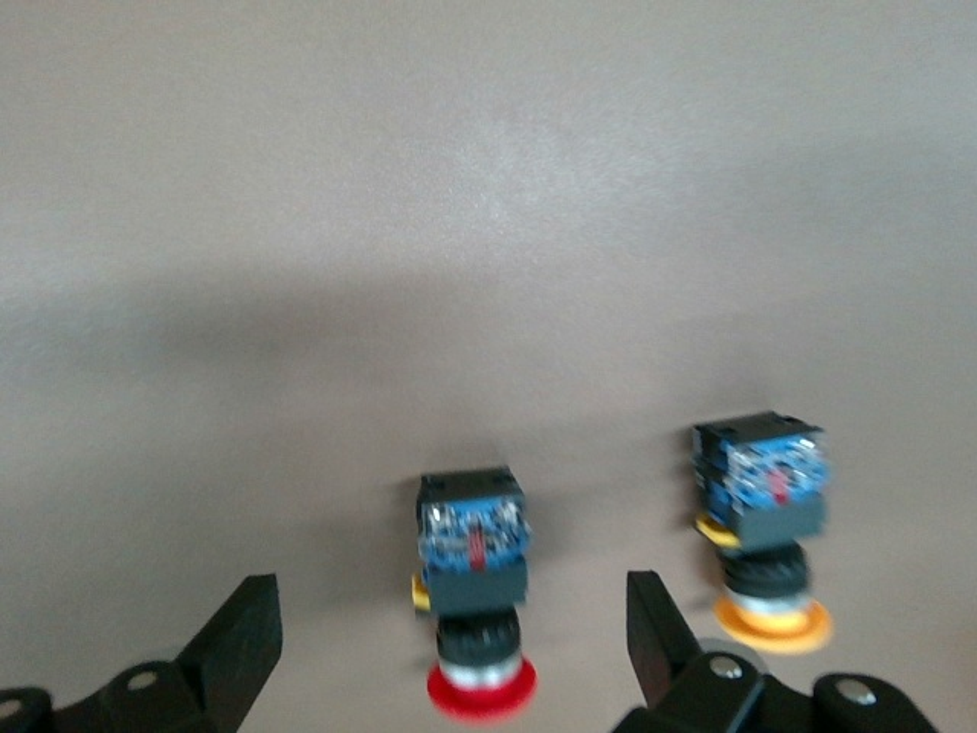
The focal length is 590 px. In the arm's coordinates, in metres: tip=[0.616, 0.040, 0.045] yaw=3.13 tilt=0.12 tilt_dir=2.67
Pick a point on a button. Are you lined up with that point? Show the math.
Button: at (477, 603)
Spot straight below the gripper: (449, 549)
Offset right in the image ≈ 0.008 m
Offset up in the image ≈ -0.019 m
Image right, in the arm's axes = (cos(yaw), sin(yaw)) = (cos(3.13), sin(3.13)) = (-1.000, 0.012)
Image up, in the arm's axes = (-sin(yaw), cos(yaw)) = (-0.012, -1.000)
Move = offset right × image right + offset up × image up = 0.008 × (-1.000, 0.012) + (-0.019) × (-0.012, -1.000) = (-0.008, 0.019) m
New position = tip + move = (0.616, 0.040) + (-0.008, 0.019) = (0.608, 0.059) m
Length of the move = √((-0.008)² + 0.019²) = 0.021 m
Lined up (within 0.02 m)? 0.021 ≥ 0.02, so no
